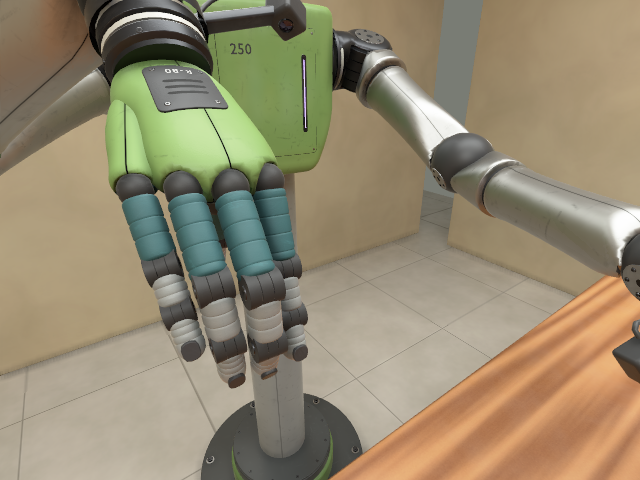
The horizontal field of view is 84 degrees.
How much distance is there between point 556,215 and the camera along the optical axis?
0.356 meters

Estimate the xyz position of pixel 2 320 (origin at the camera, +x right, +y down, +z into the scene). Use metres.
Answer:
(-1.380, 0.350, 1.542)

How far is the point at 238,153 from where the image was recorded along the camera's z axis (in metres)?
0.164

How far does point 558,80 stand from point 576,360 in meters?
1.976

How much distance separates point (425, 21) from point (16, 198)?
8.160 feet

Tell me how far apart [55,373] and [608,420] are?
1.994 m

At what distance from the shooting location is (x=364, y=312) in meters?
2.020

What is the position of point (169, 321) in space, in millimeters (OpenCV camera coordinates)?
(-63, 34, 148)

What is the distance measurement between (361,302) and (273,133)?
1589 millimetres

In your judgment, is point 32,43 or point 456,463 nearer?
point 32,43

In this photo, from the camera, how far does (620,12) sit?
1.679m

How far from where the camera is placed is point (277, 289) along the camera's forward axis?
0.152m

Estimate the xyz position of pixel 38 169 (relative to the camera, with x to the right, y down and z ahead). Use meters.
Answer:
(-1.146, -0.287, 1.443)

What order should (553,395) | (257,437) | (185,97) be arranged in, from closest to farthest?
(185,97) → (553,395) → (257,437)

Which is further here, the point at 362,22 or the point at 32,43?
the point at 362,22

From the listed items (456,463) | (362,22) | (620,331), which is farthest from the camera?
(362,22)

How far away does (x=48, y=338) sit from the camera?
1.669m

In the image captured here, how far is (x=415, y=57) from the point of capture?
2402 mm

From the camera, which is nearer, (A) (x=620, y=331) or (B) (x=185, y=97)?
(B) (x=185, y=97)

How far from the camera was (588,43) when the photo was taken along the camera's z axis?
5.919ft

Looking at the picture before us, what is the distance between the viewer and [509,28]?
2.086 meters

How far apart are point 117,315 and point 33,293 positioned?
0.370 metres

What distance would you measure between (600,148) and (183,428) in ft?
7.836
